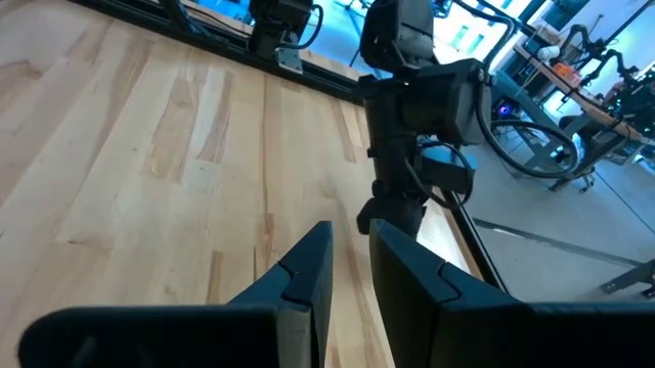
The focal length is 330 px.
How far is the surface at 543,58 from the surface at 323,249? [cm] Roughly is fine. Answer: about 432 cm
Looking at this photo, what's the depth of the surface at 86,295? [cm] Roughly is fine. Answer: about 26 cm
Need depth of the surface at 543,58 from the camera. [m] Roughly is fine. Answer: about 3.48 m
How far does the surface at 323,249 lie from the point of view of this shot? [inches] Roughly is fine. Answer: about 3 in
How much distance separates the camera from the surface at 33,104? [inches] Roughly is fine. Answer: about 14 in
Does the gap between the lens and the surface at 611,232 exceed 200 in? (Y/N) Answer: N
